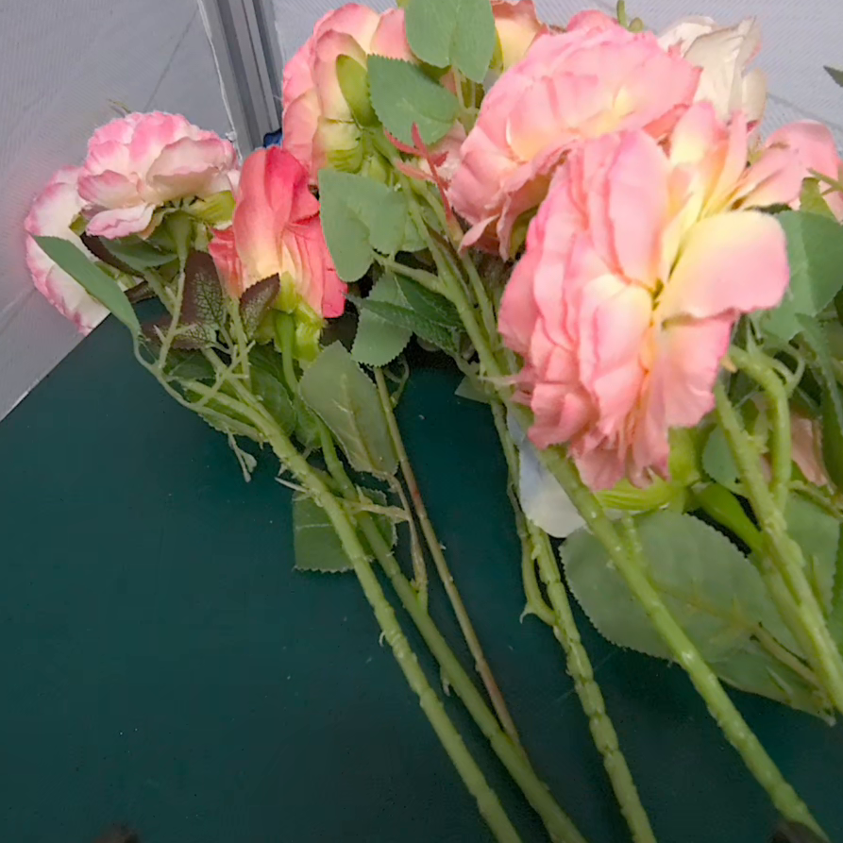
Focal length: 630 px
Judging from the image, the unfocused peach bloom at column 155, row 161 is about 56 millimeters long.
